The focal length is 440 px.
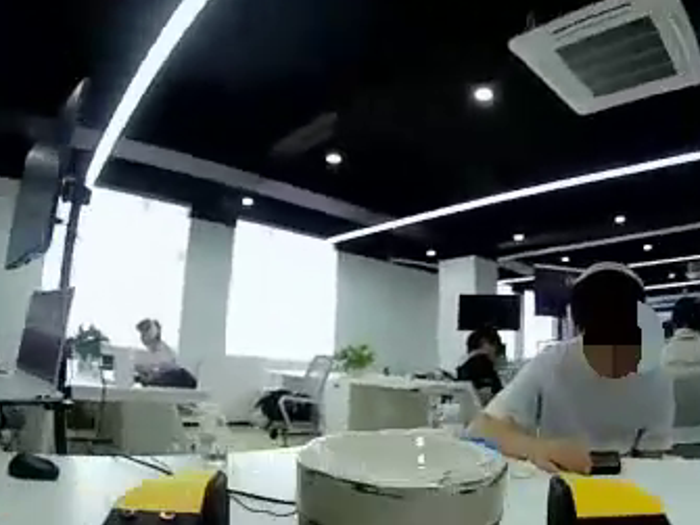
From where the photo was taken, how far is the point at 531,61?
84.27 inches

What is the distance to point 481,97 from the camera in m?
2.974

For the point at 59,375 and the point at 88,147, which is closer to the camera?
the point at 59,375

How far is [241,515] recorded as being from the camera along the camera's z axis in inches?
21.71

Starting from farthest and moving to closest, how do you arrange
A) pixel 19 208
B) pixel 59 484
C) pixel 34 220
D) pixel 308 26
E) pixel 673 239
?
pixel 673 239 > pixel 308 26 > pixel 19 208 > pixel 34 220 > pixel 59 484

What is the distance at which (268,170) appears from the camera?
173.51 inches

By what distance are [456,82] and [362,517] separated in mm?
3189

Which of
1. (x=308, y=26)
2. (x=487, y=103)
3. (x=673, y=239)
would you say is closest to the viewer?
(x=308, y=26)

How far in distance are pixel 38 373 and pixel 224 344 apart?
396.3 cm

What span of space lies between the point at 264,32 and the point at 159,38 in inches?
27.85

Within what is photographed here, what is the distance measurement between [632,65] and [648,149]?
1659 mm

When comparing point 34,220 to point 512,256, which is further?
point 512,256

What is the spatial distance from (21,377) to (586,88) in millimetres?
2971

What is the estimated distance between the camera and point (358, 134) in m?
3.669

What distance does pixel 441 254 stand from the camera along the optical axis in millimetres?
5862

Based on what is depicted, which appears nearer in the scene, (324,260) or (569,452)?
(569,452)

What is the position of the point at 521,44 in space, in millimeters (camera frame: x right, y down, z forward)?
(893, -1176, 2027)

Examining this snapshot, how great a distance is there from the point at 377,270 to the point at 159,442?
3.867 metres

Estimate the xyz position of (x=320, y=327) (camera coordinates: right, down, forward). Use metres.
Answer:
(-0.366, 0.801, 5.440)

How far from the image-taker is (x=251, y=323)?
16.229 feet

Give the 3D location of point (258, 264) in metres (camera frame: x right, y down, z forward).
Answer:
(-1.091, 0.020, 5.165)

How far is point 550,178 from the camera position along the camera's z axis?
3.795 metres

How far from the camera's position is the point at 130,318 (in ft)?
13.528
